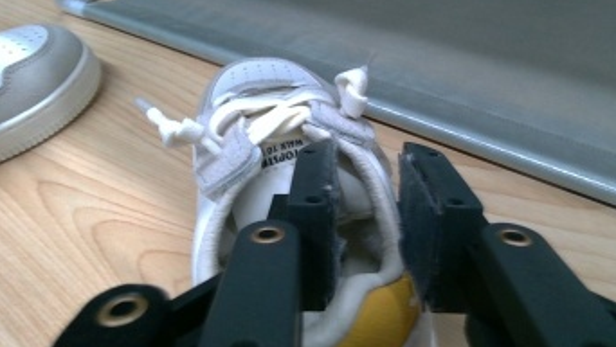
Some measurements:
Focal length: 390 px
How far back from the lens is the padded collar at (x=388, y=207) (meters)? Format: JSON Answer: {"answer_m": 0.10}
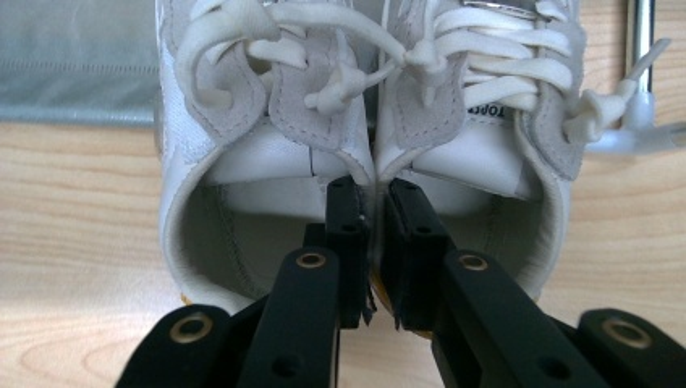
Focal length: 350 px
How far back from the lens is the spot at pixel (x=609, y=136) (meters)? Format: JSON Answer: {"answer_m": 0.16}
